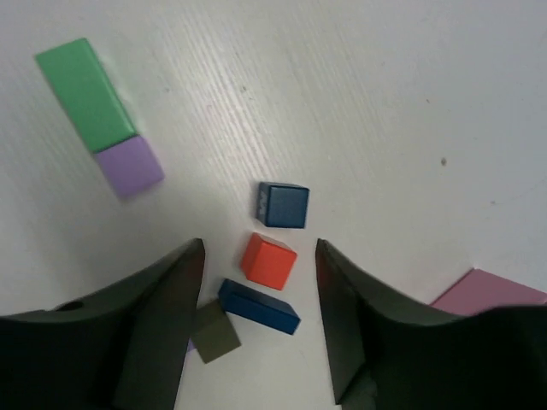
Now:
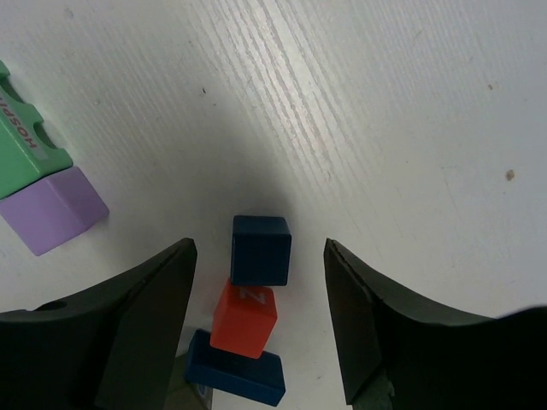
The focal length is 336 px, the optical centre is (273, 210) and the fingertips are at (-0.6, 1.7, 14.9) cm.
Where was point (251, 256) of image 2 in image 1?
[281, 203]
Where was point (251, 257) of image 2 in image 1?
[281, 204]
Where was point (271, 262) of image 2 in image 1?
[294, 209]
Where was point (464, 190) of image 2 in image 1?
[416, 170]
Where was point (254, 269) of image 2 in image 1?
[281, 213]
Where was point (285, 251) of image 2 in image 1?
[305, 200]
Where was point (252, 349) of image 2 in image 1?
[277, 282]
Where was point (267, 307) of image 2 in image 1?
[288, 249]
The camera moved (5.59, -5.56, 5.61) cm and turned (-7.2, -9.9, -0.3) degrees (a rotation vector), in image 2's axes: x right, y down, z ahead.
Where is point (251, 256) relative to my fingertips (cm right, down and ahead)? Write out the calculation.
Match in image 1: (281, 203)
Lens distortion: small
Corrected for the turn = (281, 203) rotated by (7.2, 9.9, 0.3) degrees = (341, 160)
Disparity in y = 160 - 256 = -96 px
Pixels from centre = 160 - 210 = -50 px
Depth = (focal length * move down - pixels from centre * move ahead) / disparity = (336 * (-5.56) - (-50) * 5.61) / (-96) = (-1868.16 - (-280.5)) / (-96) = -1587.66 / (-96) = 16.5 cm
Right of the camera = (x - centre x) * depth / focal length = (251 - 273) * 16.5 / 336 = -1.1 cm
Down from the camera = (y - centre y) * depth / focal length = (256 - 210) * 16.5 / 336 = 2.3 cm
From the fingertips = (right, down, depth) - fingertips = (-1.1, 2.3, 16.5) - (-0.6, 1.7, 14.9) = (-0.5, 0.6, 1.6) cm
If I closed now, would that point be between the fingertips? maybe
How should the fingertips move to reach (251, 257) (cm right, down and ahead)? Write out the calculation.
Match in image 1: (281, 204)
Lens distortion: small
Corrected for the turn = (281, 204) rotated by (7.2, 9.9, 0.3) degrees = (341, 161)
Disparity in y = 161 - 257 = -96 px
Pixels from centre = 161 - 210 = -49 px
Depth = (focal length * move down - pixels from centre * move ahead) / disparity = (336 * (-5.56) - (-49) * 5.61) / (-96) = (-1868.16 - (-274.89)) / (-96) = -1593.27 / (-96) = 16.6 cm
Right of the camera = (x - centre x) * depth / focal length = (251 - 273) * 16.6 / 336 = -1.1 cm
Down from the camera = (y - centre y) * depth / focal length = (257 - 210) * 16.6 / 336 = 2.3 cm
From the fingertips = (right, down, depth) - fingertips = (-1.1, 2.3, 16.6) - (-0.6, 1.7, 14.9) = (-0.5, 0.6, 1.7) cm
If I closed now, would that point be between the fingertips? no
